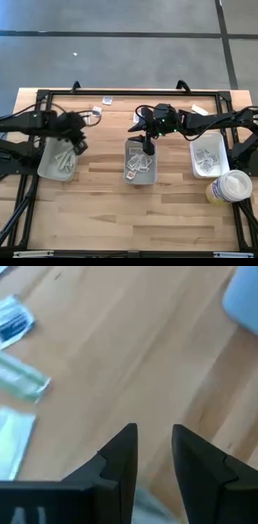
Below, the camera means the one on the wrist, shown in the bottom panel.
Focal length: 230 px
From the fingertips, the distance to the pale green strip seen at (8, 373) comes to 22cm.
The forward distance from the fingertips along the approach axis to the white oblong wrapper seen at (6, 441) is 12cm.
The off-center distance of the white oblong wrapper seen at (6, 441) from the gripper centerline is 15cm left.
